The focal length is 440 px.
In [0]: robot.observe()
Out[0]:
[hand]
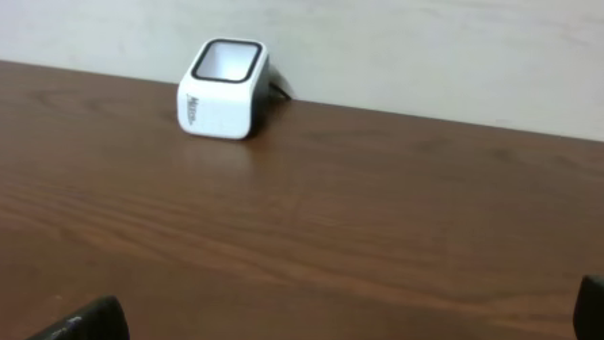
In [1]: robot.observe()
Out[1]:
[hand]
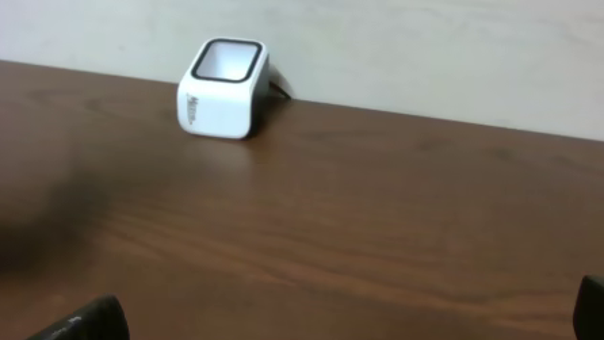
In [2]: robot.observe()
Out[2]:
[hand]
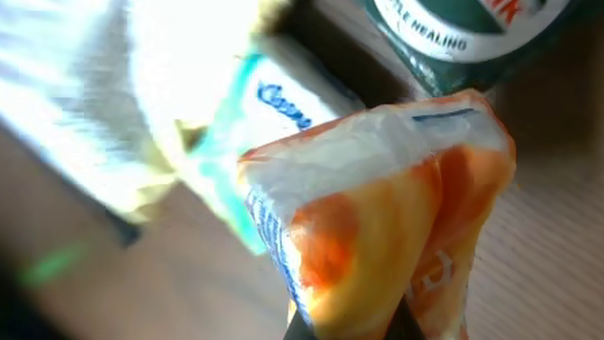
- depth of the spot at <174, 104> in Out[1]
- 60.8 centimetres
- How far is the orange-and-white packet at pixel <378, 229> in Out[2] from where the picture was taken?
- 7.0 centimetres
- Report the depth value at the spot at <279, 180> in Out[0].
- 45.1 centimetres
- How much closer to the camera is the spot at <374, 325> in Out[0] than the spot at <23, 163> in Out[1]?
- 17.4 centimetres
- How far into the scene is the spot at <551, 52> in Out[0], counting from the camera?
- 50.7 centimetres
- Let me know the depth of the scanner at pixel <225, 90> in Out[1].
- 50.1 centimetres
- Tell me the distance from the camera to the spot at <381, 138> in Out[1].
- 53.4 centimetres
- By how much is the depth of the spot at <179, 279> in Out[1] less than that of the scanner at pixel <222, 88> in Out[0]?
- 16.8 centimetres
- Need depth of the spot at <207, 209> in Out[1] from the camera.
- 40.9 centimetres
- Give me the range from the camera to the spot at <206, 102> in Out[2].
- 16.7 centimetres
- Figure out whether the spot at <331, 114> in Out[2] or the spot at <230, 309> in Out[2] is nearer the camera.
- the spot at <331, 114> in Out[2]
